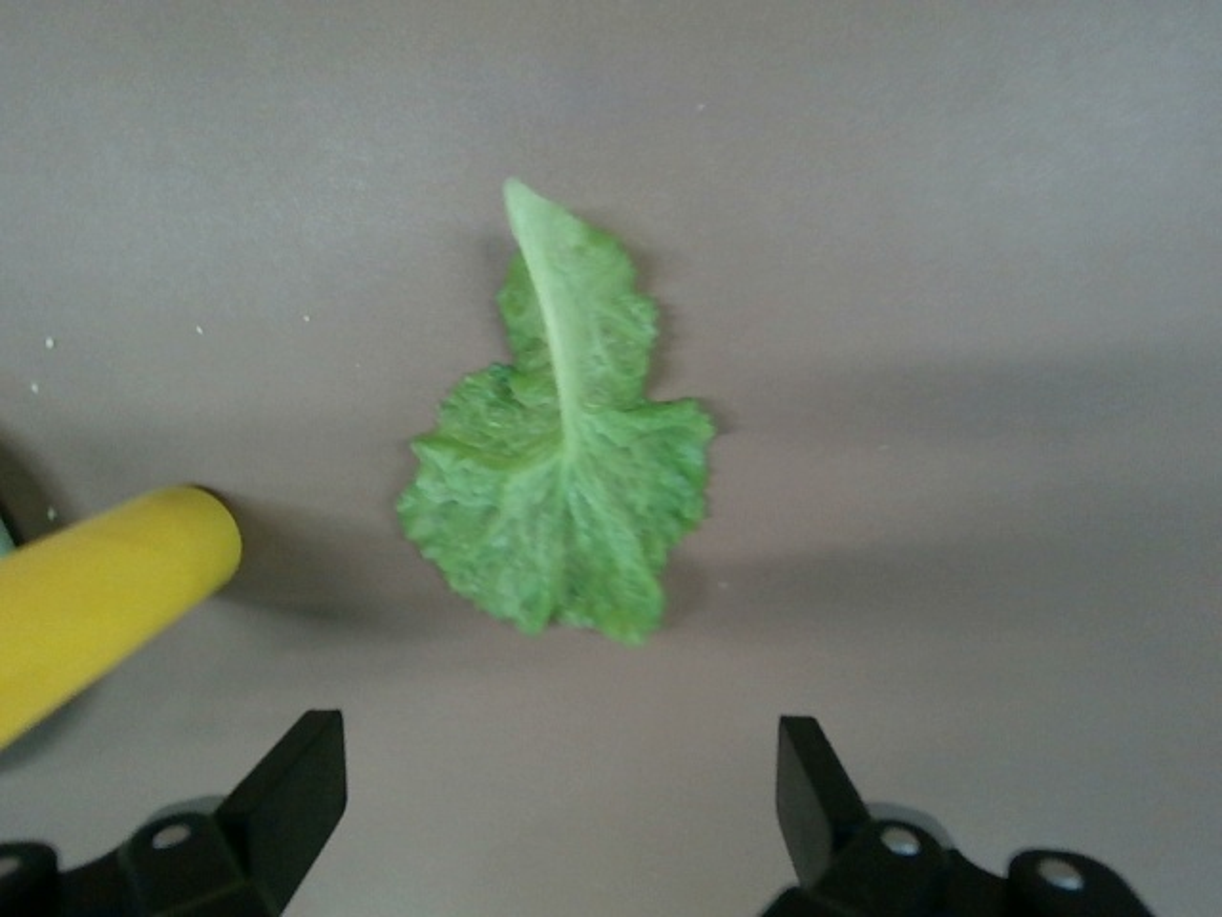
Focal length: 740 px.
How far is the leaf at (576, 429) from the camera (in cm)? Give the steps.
Physical size ≈ 14.5 cm
Edges: (507, 620), (633, 272)
Size in the image = sqrt((633 - 507)^2 + (620 - 272)^2) = 370 px
Distance from the camera = focal length * physical size / size in the image = 740 * 14.5 / 370 = 29.0 cm
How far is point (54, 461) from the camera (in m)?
0.301
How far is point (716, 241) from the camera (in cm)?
27.0
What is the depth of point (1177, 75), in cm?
25.2
